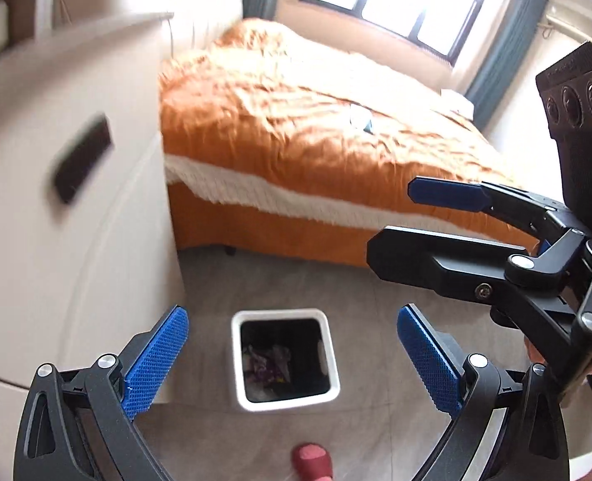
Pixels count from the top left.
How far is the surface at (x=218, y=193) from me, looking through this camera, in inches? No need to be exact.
About 22 inches.
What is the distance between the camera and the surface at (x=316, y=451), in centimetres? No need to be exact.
I'd say 54 centimetres.
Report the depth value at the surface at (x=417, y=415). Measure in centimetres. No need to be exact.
I'd say 69 centimetres.
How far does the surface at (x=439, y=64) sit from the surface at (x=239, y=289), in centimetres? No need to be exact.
It's about 252 centimetres.
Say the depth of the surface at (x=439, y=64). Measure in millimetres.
Close to 1698 millimetres.
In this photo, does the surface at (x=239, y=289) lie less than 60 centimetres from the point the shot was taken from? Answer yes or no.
No.
